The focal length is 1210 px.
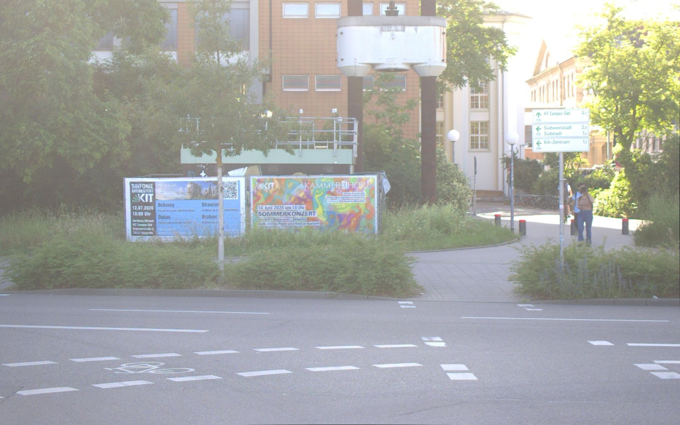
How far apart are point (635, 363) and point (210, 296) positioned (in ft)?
36.2

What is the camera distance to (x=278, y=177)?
32.3 m

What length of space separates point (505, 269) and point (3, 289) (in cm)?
1038

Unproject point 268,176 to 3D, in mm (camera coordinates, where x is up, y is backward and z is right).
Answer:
(844, -32275, -1840)

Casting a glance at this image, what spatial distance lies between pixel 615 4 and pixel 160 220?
3474 centimetres

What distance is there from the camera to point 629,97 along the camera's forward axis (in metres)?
57.5

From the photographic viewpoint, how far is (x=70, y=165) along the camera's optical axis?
1683 inches

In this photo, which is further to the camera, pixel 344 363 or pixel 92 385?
pixel 344 363

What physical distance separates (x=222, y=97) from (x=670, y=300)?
8.79 meters

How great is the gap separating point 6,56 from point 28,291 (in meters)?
16.6

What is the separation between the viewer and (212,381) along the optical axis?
11.1 metres

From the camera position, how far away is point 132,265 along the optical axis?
23.1 metres

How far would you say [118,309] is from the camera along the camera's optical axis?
19447mm

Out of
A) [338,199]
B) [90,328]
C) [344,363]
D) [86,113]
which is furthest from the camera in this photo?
[86,113]

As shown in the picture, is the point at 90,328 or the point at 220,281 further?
the point at 220,281

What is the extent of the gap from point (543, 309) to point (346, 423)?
37.2 feet

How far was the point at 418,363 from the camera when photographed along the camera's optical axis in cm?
1247

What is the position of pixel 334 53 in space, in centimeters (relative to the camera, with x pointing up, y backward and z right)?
(770, -6071, -18)

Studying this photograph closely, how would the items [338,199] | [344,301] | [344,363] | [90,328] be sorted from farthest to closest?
1. [338,199]
2. [344,301]
3. [90,328]
4. [344,363]

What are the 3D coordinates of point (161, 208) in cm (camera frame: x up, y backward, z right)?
(0, -3296, -479)

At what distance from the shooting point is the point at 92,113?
35131 mm

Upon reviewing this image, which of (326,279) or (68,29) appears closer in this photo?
(326,279)

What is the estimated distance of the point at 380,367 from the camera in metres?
12.2
